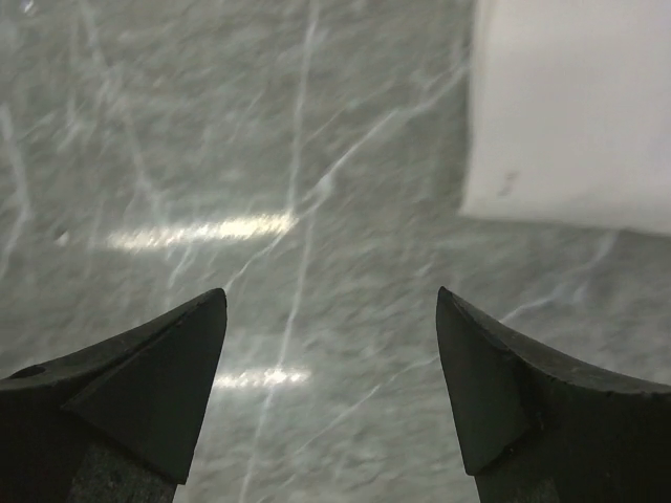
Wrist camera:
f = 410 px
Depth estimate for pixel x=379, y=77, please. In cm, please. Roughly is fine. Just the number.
33
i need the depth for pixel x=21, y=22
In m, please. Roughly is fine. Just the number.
0.35
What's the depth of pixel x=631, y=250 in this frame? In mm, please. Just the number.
315
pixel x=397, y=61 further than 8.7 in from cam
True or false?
True
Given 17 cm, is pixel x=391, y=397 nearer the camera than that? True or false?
False
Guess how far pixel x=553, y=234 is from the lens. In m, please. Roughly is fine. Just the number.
0.32
